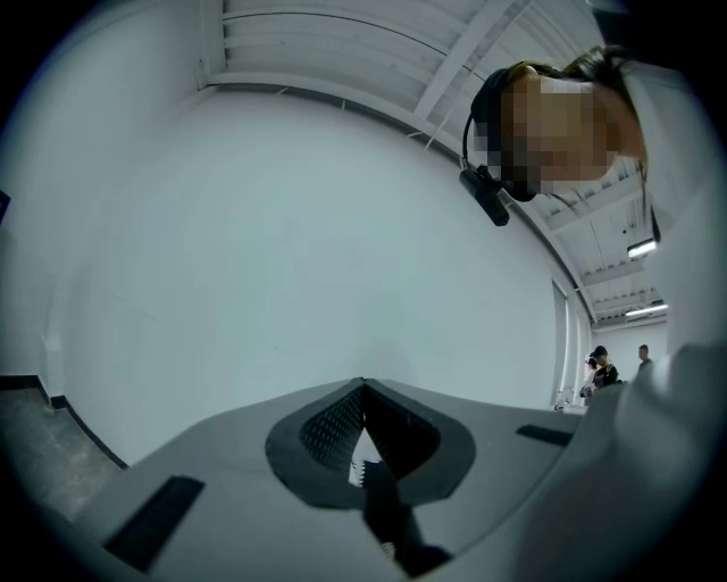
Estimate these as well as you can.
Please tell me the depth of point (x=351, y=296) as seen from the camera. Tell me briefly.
Approximately 65.9 cm.
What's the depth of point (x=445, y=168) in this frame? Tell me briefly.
110.7 cm or so.
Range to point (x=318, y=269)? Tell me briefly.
Somewhere near 64.3 cm.
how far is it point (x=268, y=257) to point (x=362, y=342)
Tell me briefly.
Estimated: 48.2 cm.
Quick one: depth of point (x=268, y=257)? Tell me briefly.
Depth: 59.5 cm.
